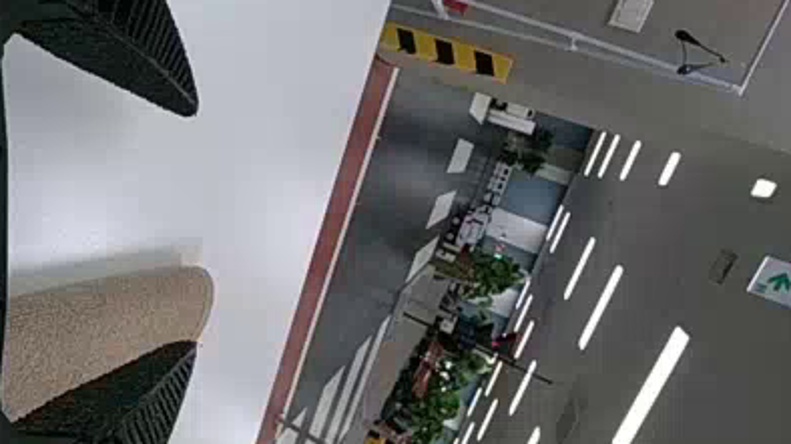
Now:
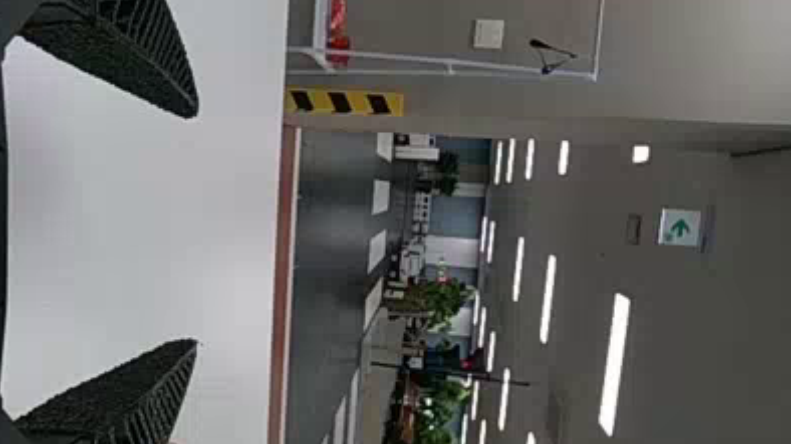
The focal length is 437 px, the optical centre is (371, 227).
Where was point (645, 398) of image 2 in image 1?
[669, 438]
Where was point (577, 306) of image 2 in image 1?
[629, 324]
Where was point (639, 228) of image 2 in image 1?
[729, 267]
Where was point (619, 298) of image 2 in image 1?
[678, 332]
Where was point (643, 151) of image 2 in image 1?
[767, 187]
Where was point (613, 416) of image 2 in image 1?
[628, 443]
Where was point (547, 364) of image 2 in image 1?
[576, 370]
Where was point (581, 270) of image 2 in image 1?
[646, 290]
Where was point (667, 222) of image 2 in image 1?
[766, 271]
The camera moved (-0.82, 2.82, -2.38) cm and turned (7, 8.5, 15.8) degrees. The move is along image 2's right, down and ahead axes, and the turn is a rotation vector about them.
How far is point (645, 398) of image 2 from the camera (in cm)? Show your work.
Match in image 1: (669, 438)
Lens distortion: small
Without the rotation = (669, 438) rotated by (-7, -8.5, -15.8) degrees = (645, 404)
Shift in y = 404 − 398 = 6 px, too small to triangulate
Depth by eye ≈ 327.2 cm
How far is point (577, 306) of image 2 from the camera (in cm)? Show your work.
Match in image 1: (629, 324)
Lens distortion: small
Without the rotation = (629, 324) rotated by (-7, -8.5, -15.8) degrees = (576, 309)
Shift in y = 309 − 306 = 3 px, too small to triangulate
Depth by eye ≈ 505.8 cm
